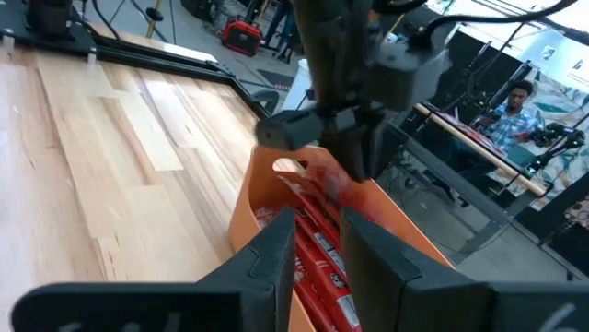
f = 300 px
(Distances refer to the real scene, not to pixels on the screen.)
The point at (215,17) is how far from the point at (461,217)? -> 3.94 metres or so.
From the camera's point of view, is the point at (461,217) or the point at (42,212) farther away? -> Probably the point at (461,217).
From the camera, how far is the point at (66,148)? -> I'd estimate 0.36 metres.
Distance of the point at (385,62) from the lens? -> Somewhere near 0.24 metres.
